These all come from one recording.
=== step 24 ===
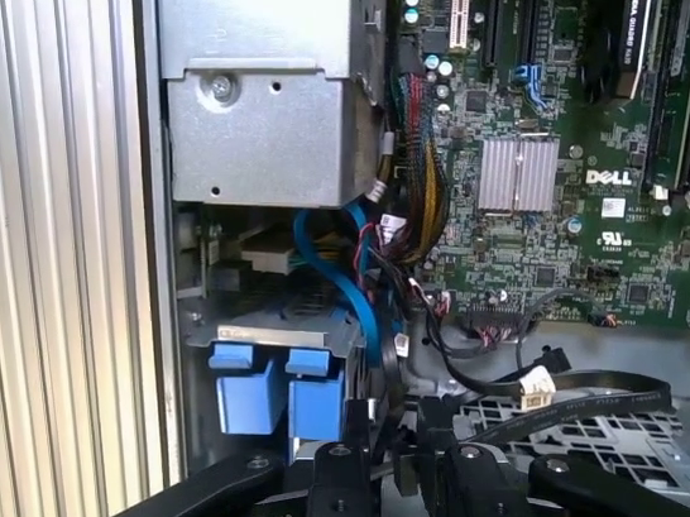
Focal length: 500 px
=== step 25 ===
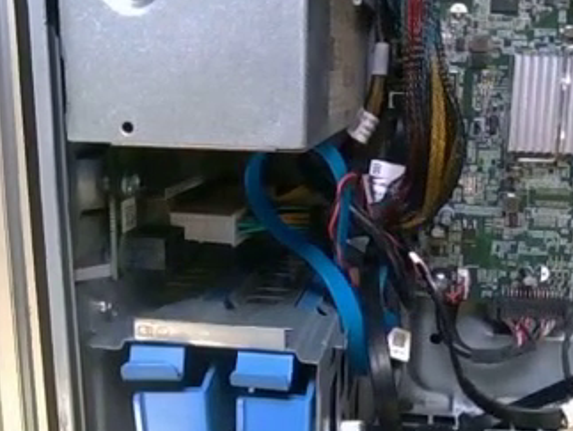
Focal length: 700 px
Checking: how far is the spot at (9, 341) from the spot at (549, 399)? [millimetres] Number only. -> 284
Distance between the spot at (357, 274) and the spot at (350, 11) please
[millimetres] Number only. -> 90
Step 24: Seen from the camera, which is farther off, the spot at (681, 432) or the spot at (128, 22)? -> spot at (128, 22)
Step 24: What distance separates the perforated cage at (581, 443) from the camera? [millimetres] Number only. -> 288
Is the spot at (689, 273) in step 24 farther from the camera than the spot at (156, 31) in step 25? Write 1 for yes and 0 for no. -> 1
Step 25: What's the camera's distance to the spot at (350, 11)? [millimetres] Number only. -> 238
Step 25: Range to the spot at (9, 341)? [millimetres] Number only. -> 395
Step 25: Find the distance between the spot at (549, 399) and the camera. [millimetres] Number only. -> 303
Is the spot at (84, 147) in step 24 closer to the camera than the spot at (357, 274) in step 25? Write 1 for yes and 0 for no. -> 0
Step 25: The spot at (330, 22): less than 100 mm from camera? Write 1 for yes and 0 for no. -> 0
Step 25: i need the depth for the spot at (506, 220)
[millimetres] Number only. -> 307
